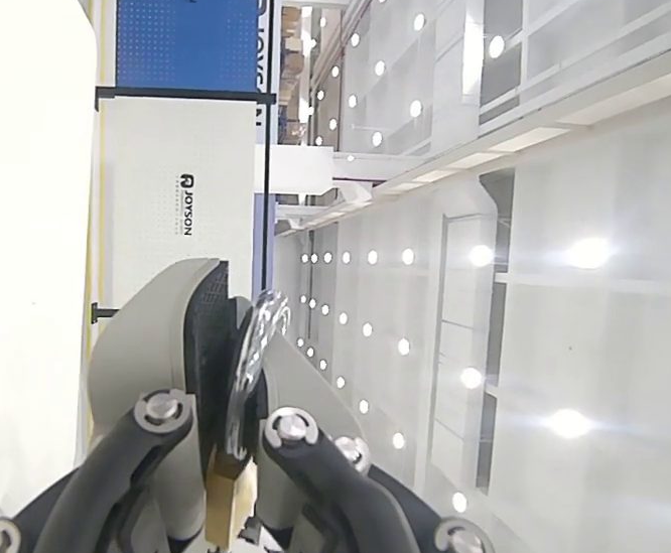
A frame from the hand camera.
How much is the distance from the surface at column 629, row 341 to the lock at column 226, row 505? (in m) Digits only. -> 4.80
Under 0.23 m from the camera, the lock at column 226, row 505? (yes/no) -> yes
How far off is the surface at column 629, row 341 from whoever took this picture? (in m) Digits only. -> 4.26
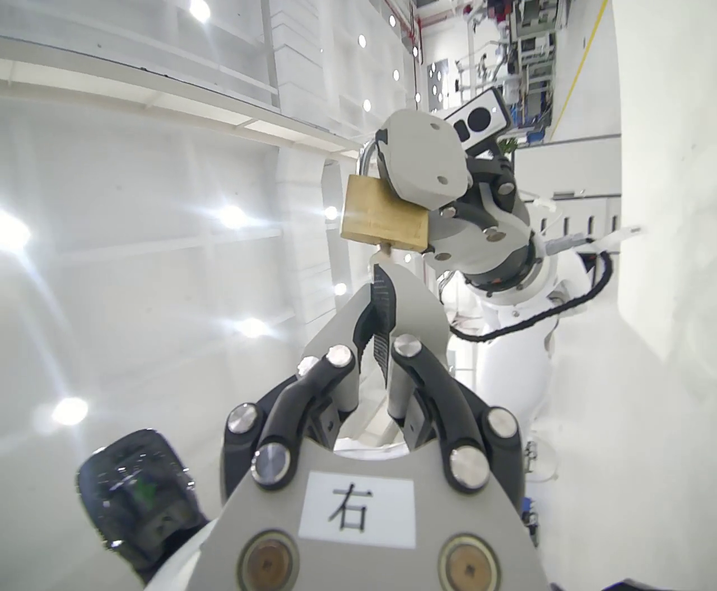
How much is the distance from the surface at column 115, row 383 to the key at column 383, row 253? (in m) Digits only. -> 3.42
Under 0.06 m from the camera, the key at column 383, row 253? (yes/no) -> no
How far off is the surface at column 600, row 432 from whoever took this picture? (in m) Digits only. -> 2.00
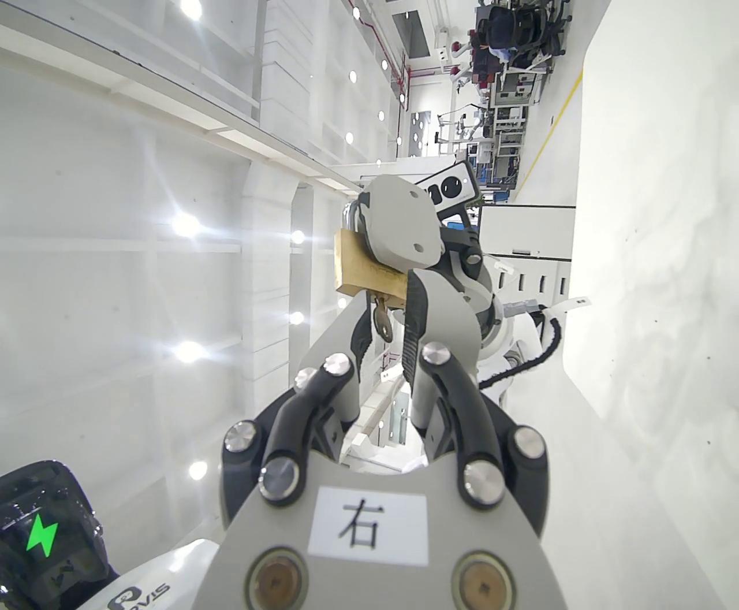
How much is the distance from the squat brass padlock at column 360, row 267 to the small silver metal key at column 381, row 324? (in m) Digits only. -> 0.03
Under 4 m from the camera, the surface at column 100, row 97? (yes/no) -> yes
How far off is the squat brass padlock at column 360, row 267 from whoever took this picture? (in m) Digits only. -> 0.15
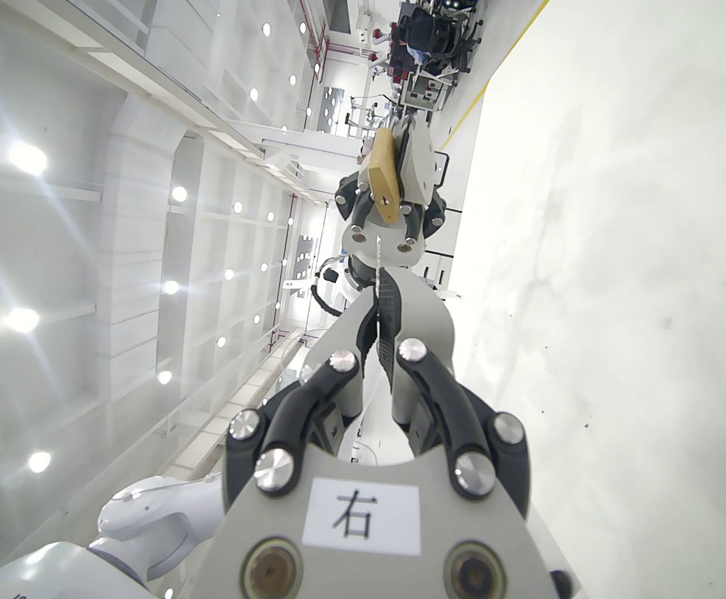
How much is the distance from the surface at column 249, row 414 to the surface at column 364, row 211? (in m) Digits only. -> 0.16
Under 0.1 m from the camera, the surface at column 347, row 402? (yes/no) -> yes
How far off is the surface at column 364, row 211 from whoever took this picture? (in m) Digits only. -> 0.20
